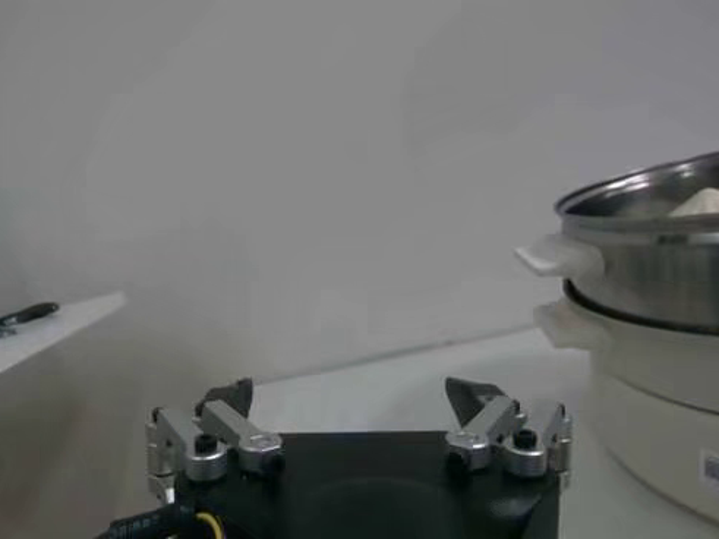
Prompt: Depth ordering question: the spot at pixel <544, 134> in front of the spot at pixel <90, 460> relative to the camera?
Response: yes

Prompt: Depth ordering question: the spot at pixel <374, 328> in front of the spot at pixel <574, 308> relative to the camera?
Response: no

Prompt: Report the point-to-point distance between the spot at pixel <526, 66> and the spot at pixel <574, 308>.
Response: 407 mm

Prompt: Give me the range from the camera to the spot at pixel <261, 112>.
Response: 671 mm

